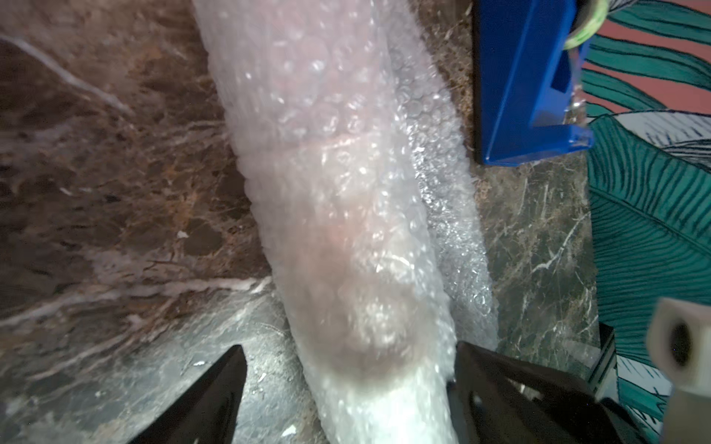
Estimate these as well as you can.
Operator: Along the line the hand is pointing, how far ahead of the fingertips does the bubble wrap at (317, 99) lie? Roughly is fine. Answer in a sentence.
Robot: The forward offset of the bubble wrap at (317, 99) from the gripper's fingertips along the tool axis is 40 mm.
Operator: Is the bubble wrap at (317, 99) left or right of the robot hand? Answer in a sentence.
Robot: To reach the bubble wrap at (317, 99), the hand has to go left.
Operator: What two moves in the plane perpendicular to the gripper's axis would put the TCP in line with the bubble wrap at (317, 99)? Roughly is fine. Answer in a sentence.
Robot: To center the bubble wrap at (317, 99) on the tool axis, the gripper moves 12 mm to the left and 82 mm up.
